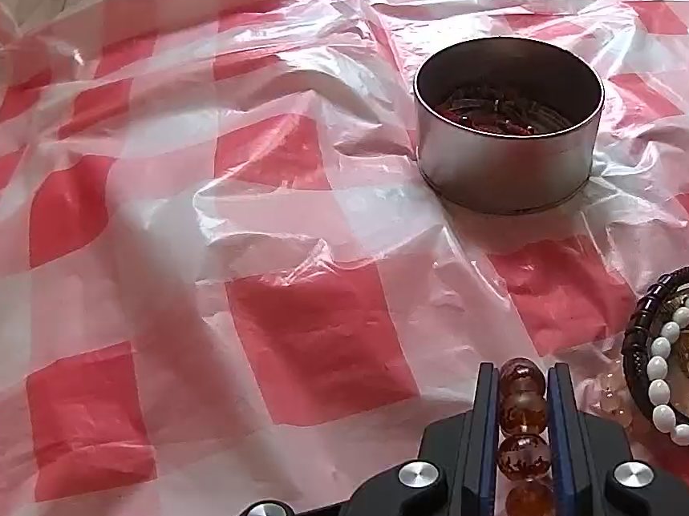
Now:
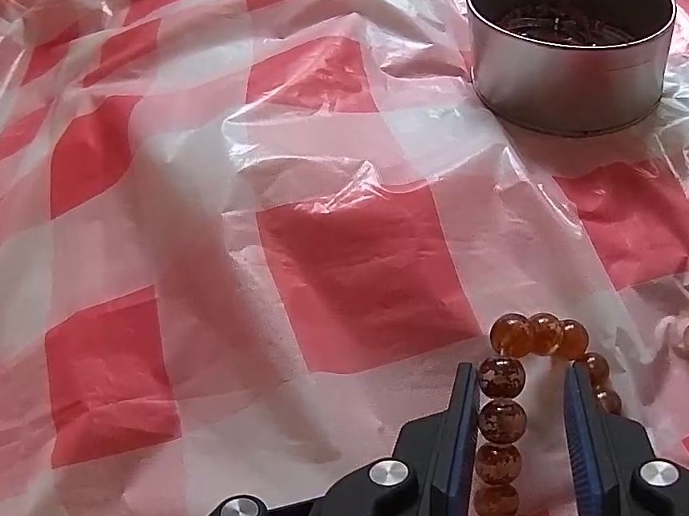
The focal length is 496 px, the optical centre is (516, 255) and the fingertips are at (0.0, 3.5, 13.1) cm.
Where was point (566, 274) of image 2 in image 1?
[495, 342]
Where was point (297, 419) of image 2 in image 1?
[263, 464]
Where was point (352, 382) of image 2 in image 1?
[310, 434]
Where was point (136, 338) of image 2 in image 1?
[114, 388]
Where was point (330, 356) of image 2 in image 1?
[290, 411]
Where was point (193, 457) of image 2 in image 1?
[168, 497]
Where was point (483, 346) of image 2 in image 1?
[423, 404]
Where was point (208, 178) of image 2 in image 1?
[182, 248]
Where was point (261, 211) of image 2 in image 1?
[229, 281]
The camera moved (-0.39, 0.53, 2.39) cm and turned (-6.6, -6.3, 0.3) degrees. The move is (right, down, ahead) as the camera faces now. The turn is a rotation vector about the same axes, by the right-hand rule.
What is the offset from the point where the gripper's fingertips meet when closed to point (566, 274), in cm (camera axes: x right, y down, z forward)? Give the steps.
Match in image 1: (495, 342)
Lens distortion: small
Without the rotation = (495, 342) rotated by (6.6, 6.3, -0.3) degrees = (550, 284)
Shift in x = 550 - 566 = -16 px
Pixels from centre = 550 - 516 = 34 px
Depth = (focal length * move right - pixels from centre * move ahead) / shift = (496 * (-0.39) - 34 * 2.39) / (-16) = (-193.44 - 81.26) / (-16) = -274.7 / (-16) = 17.2 cm
Right of the camera = (x - centre x) * depth / focal length = (566 - 516) * 17.2 / 496 = 1.7 cm
Down from the camera = (y - centre y) * depth / focal length = (274 - 255) * 17.2 / 496 = 0.7 cm
Offset = (right, down, depth) - fingertips = (1.7, 0.7, 17.2) - (0.0, 3.5, 13.1) = (1.7, -2.8, 4.1) cm
Between the fingers? no
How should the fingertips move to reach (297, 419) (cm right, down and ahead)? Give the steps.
Match in image 1: (263, 464)
Lens distortion: too large to triangulate
Estimated depth ≈ 11.9 cm
Right of the camera ≈ -5.9 cm
Down from the camera ≈ 4.4 cm
Offset = (right, down, depth) - fingertips = (-5.9, 4.4, 11.9) - (0.0, 3.5, 13.1) = (-5.9, 0.9, -1.2) cm
Between the fingers? no
